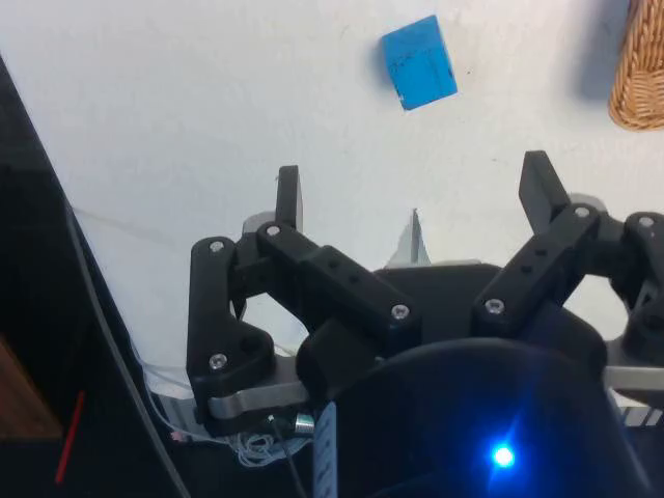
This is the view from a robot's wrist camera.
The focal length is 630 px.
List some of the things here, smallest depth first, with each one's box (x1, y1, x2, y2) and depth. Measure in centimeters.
blue cube: [382, 16, 458, 110], 51.7 cm
brown wicker basket: [609, 0, 664, 130], 53.4 cm

